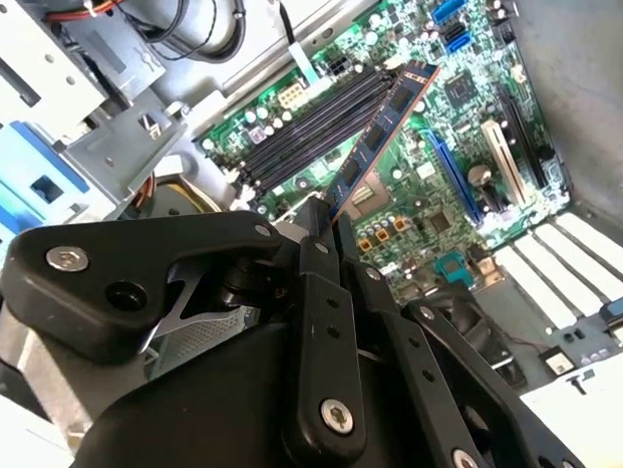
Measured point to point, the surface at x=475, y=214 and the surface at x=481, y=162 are 48 millimetres apart.
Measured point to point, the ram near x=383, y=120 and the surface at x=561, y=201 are 300 millimetres apart.
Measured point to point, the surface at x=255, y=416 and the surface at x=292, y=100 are 270 millimetres apart.
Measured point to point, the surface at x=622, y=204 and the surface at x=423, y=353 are 302 millimetres apart.
